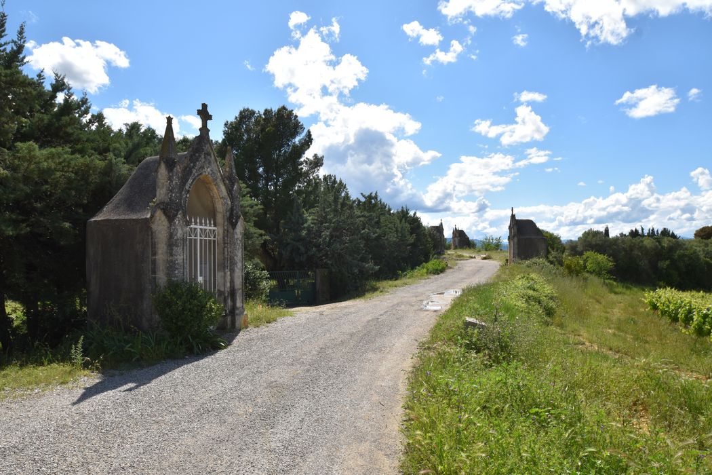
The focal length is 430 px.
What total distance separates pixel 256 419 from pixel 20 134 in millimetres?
11235

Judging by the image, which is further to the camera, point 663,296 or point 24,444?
point 663,296

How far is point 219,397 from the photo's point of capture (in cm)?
632

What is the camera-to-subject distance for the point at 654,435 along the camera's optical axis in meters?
5.21

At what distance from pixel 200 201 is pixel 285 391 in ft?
20.7

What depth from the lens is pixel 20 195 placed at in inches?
356

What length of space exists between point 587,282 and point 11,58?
2902cm

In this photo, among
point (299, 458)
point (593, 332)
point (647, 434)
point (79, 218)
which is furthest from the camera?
point (593, 332)

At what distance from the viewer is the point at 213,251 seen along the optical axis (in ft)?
36.6

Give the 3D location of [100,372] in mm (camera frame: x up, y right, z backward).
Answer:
(-2367, -4502, -7578)

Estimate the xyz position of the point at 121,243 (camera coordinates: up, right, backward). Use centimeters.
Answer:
(-14, -513, -943)

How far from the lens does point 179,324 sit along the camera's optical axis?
8891mm

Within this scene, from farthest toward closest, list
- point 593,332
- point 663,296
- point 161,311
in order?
point 663,296 > point 593,332 > point 161,311

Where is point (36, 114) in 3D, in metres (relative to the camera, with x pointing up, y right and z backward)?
(3.48, -9.05, -12.20)

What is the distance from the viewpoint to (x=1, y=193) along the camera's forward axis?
8711 millimetres

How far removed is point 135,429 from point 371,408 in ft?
9.81

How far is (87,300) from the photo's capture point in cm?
1063

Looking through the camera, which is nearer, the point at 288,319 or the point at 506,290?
the point at 288,319

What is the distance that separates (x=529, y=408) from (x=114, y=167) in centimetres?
1160

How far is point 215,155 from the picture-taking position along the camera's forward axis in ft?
36.2

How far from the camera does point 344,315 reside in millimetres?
13336

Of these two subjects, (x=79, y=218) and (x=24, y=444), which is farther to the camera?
(x=79, y=218)

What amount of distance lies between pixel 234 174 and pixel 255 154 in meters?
16.0
